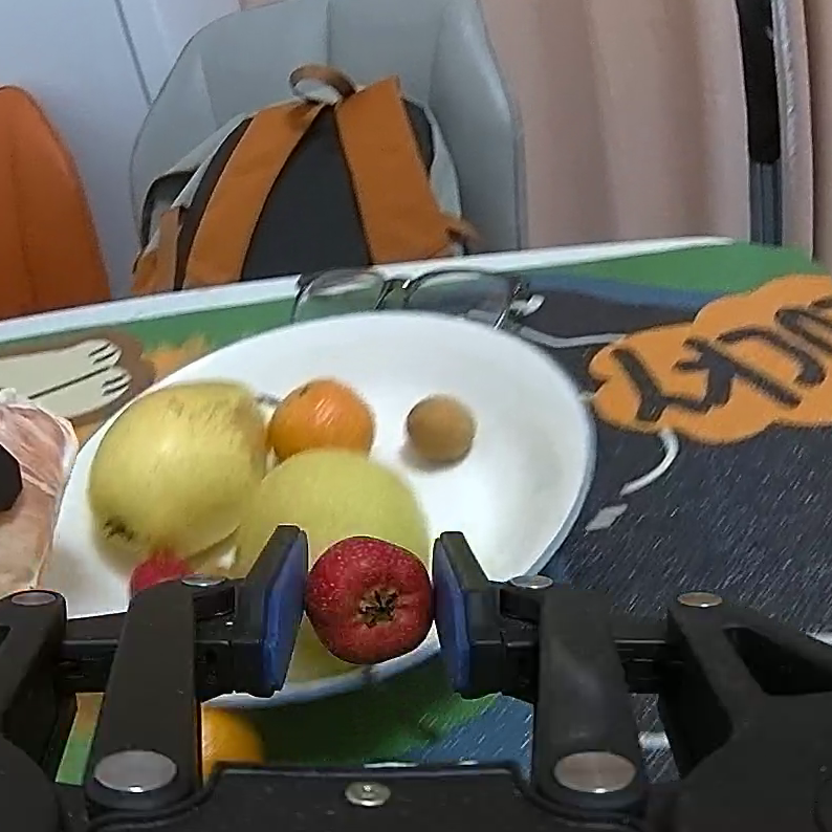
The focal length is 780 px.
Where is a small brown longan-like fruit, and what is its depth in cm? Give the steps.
Pixel: (440, 428)
Opposite edges: (441, 395), (441, 467)
Size in pixels = 467 - 395 = 72 px
Real size ~ 2.8 cm
Distance from the camera = focal length * real size / size in pixels = 780 * 2.8 / 72 = 30.3 cm
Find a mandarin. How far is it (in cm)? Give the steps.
Pixel: (322, 417)
Opposite edges: (269, 423), (372, 413)
Size in pixels = sqrt((372 - 269)**2 + (423 - 413)**2) = 103 px
Real size ~ 4.1 cm
Distance from the camera = focal length * real size / size in pixels = 780 * 4.1 / 103 = 31.0 cm
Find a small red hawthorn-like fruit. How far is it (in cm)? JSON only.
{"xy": [369, 597], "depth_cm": 11.9}
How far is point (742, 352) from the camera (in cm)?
33.5
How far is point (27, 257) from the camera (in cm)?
107.0
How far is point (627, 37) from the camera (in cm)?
134.0
